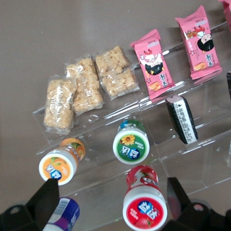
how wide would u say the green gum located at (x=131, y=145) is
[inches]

2.1 in

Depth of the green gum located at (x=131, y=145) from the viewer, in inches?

10.8 in from the camera.

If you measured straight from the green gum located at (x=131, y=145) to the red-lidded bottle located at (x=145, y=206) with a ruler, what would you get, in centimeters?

Straight line: 8.4 cm.

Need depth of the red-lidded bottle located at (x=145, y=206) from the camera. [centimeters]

I'd say 22.3 cm.

